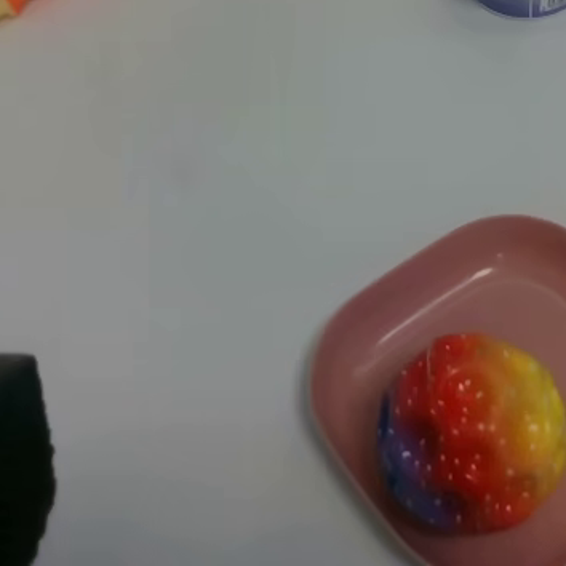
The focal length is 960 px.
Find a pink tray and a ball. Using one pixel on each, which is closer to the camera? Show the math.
Pink tray: pixel (518, 279), depth ≈ 41.4 cm
Ball: pixel (472, 437), depth ≈ 31.7 cm
Depths: 31.7 < 41.4
Answer: ball
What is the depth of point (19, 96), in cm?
50.1
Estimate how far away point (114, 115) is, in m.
0.489
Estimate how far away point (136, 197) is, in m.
0.458
